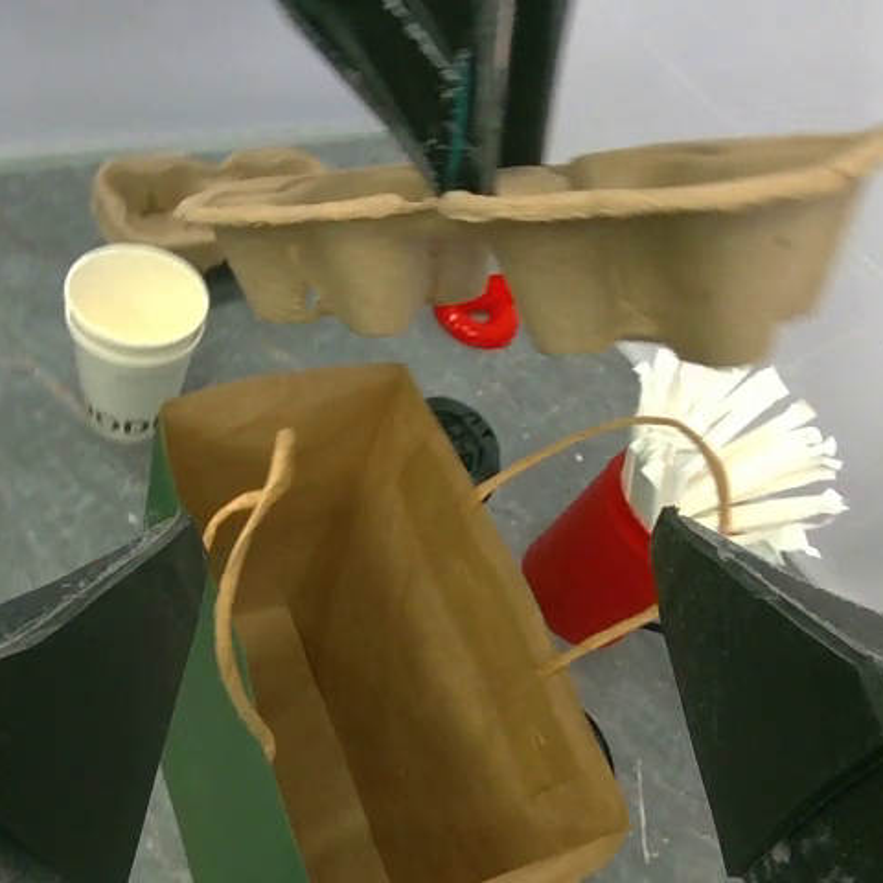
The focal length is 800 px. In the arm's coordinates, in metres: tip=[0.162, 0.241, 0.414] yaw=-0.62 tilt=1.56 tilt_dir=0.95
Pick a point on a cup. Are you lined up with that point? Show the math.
Cup: pixel (137, 295)
Going straight down, the gripper lands at: (240, 817)
Error right in the picture ≈ -0.110 m
Error up in the picture ≈ 0.319 m
Picture right, in the arm's axes = (cos(yaw), sin(yaw)) = (cos(-0.62), sin(-0.62)) = (0.814, -0.581)
Picture up, in the arm's axes = (-sin(yaw), cos(yaw)) = (0.581, 0.814)
Move = error right × picture right + error up × picture up = -0.110 × (0.814, -0.581) + 0.319 × (0.581, 0.814) = (0.096, 0.324) m
New position = tip + move = (0.162, 0.241) + (0.096, 0.324) = (0.258, 0.565) m
Distance to move = √(0.096² + 0.324²) = 0.338 m
Lined up (within 0.02 m)? 0.338 ≥ 0.02, so no
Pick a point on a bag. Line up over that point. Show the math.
Bag: pixel (407, 768)
Going straight down, the gripper lands at: (240, 817)
Error right in the picture ≈ 0.093 m
Error up in the picture ≈ 0.049 m
Picture right, in the arm's axes = (cos(yaw), sin(yaw)) = (cos(-0.62), sin(-0.62)) = (0.814, -0.581)
Picture up, in the arm's axes = (-sin(yaw), cos(yaw)) = (0.581, 0.814)
Move = error right × picture right + error up × picture up = 0.093 × (0.814, -0.581) + 0.049 × (0.581, 0.814) = (0.104, -0.014) m
New position = tip + move = (0.162, 0.241) + (0.104, -0.014) = (0.266, 0.227) m
Distance to move = √(0.104² + (-0.014)²) = 0.105 m
Lined up before the move (within 0.02 m)? 0.105 ≥ 0.02, so no
